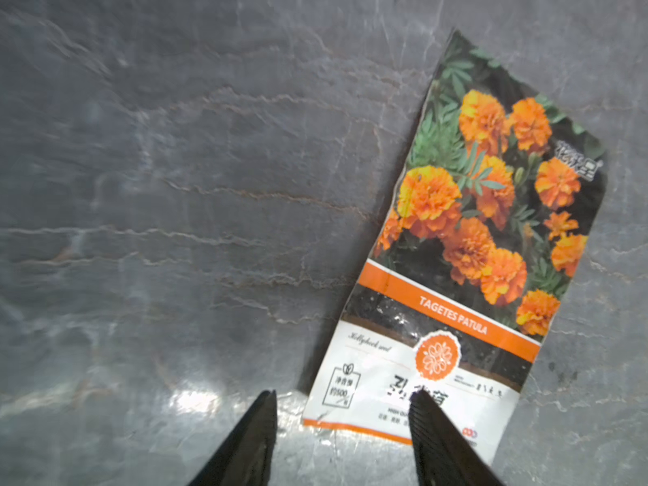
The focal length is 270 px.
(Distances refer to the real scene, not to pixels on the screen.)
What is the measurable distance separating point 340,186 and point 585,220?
0.146 metres

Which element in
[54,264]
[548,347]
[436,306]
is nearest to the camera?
[54,264]

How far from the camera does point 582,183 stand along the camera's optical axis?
0.466ft

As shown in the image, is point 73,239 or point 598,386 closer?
point 73,239

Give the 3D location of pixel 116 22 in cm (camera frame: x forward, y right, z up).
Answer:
(9.8, -7.0, 7.0)

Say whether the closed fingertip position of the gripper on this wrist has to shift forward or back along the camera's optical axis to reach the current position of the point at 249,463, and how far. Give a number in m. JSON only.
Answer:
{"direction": "back", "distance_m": 0.025}

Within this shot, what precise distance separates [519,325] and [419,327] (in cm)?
6.1

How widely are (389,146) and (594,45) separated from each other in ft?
0.433

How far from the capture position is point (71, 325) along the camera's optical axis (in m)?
0.104

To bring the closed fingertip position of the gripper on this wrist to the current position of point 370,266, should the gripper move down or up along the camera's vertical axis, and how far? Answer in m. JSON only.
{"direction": "up", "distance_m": 0.042}

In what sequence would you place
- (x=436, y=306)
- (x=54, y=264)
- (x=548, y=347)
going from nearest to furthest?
1. (x=54, y=264)
2. (x=436, y=306)
3. (x=548, y=347)

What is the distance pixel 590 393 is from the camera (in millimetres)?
160

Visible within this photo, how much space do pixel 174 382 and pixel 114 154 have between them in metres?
0.084

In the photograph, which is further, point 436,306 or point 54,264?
point 436,306

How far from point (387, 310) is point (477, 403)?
0.075 metres

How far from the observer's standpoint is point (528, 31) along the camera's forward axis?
12.9 centimetres

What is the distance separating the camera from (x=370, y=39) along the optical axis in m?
0.114

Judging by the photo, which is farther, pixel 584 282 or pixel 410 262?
pixel 584 282

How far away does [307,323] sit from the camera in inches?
4.72

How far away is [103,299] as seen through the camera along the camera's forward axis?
105 millimetres

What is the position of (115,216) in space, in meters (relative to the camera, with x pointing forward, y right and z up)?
(0.103, -0.075, 0.009)

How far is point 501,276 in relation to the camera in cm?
13.4

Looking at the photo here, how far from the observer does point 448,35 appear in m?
0.121

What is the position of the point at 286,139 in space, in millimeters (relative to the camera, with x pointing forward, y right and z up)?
(112, -15, 39)

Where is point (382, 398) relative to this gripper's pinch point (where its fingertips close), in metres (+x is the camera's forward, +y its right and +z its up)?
(0.033, 0.022, -0.018)

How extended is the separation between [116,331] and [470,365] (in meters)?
0.158

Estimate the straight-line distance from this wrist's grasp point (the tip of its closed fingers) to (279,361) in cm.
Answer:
3.6
